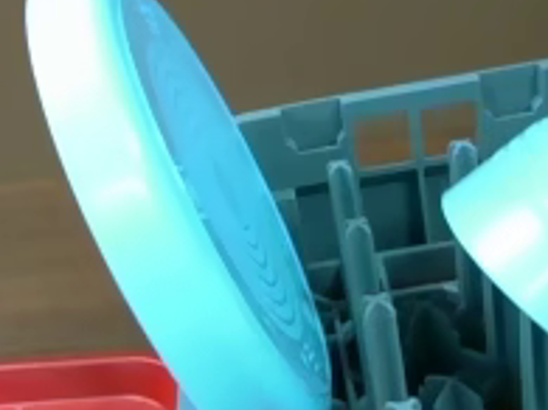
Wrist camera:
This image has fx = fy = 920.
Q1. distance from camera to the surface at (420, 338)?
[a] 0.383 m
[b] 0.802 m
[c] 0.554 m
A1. a

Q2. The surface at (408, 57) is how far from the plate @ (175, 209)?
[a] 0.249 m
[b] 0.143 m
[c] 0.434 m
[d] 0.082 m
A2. c

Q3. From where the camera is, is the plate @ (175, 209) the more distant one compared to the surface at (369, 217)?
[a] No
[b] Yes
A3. a

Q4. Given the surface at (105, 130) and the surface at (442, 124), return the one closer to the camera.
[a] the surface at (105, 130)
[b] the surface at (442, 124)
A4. a

